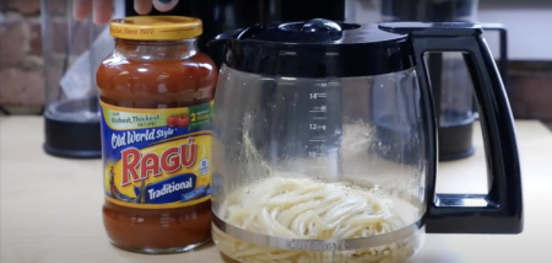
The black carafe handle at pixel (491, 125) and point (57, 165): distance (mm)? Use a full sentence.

The direct distance between the black carafe handle at pixel (491, 125) and point (57, 165) works out to 448 mm.

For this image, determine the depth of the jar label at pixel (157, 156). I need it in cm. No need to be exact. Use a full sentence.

The jar label at pixel (157, 156) lies at roughly 77 cm from the camera.

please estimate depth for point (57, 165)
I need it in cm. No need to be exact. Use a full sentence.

The distance from the camera to point (57, 165) is 102 cm.

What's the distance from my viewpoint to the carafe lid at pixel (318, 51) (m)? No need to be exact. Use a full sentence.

Along the camera's viewing axis, the carafe lid at pixel (318, 51) is 0.72 m out.

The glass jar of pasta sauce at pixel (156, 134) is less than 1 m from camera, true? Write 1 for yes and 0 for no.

1

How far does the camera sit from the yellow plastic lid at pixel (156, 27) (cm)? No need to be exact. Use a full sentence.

The estimated depth of the yellow plastic lid at pixel (156, 27) from the camera is 75 cm.

